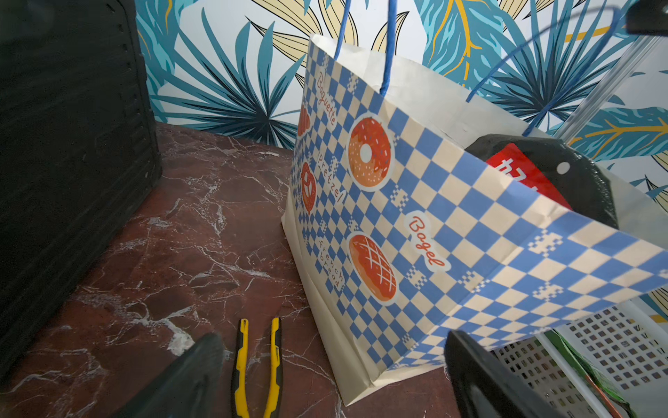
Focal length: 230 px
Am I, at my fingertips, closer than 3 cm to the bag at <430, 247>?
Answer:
no
